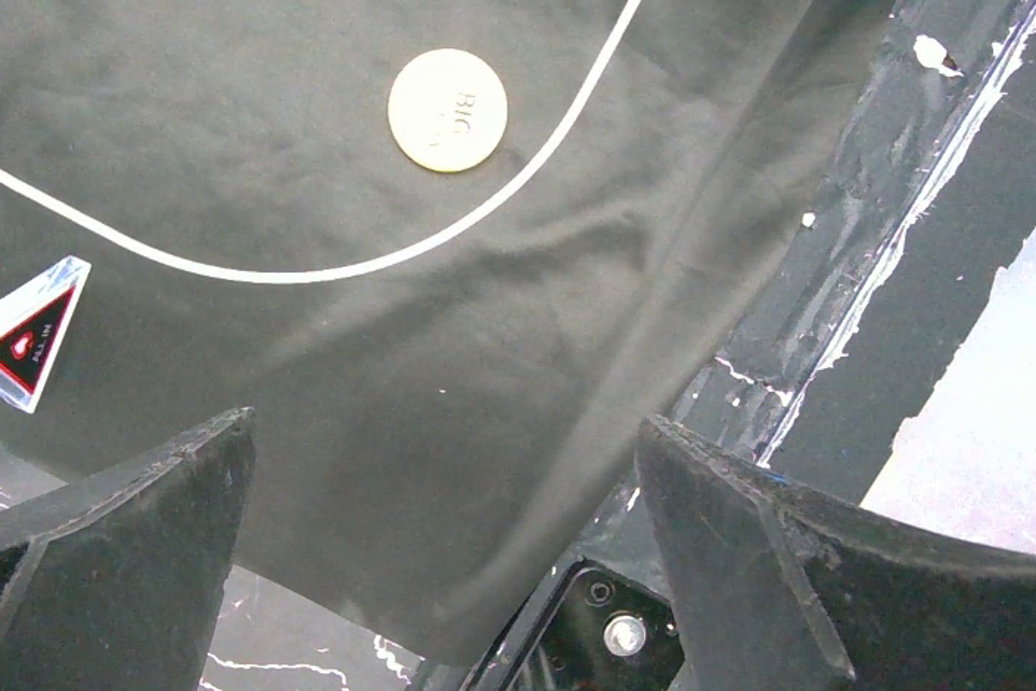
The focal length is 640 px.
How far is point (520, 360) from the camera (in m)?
0.29
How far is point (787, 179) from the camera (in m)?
0.29
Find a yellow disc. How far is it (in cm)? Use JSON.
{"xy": [445, 100], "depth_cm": 27.2}
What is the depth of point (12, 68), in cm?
26.5
